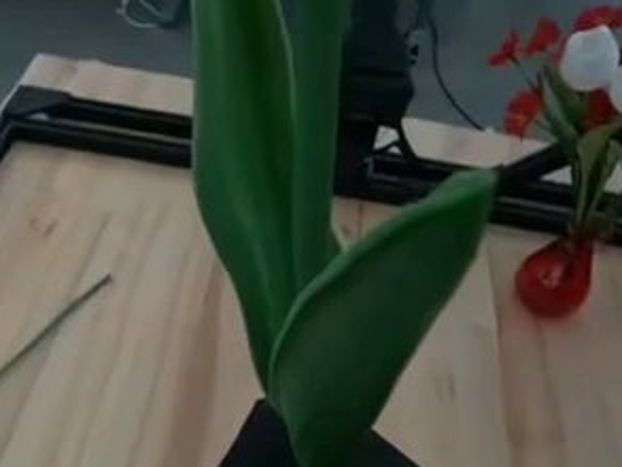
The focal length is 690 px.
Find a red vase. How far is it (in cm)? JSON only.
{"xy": [553, 270], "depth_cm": 65.9}
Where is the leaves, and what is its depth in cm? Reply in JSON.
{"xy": [304, 453], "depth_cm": 8.5}
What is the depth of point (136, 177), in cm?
74.9
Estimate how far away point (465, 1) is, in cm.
310.4
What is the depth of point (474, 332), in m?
0.652
